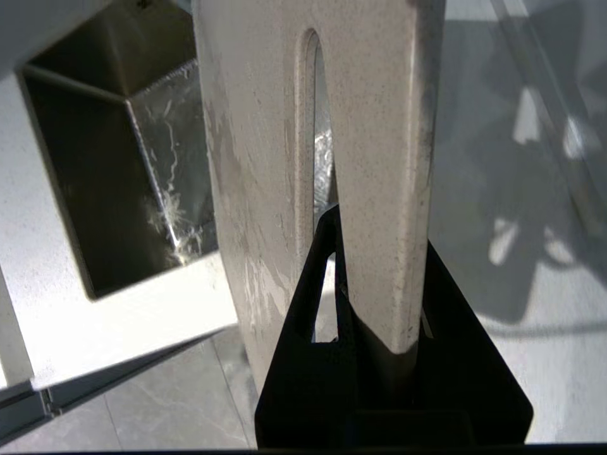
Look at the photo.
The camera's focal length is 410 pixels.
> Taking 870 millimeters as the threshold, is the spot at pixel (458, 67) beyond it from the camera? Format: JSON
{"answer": false}
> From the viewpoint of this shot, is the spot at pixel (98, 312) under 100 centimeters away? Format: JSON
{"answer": true}
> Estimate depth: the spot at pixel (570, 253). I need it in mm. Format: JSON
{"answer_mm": 394}
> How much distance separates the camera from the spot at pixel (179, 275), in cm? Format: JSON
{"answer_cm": 57.4}
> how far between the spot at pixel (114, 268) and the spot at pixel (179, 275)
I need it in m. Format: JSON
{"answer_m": 0.268}
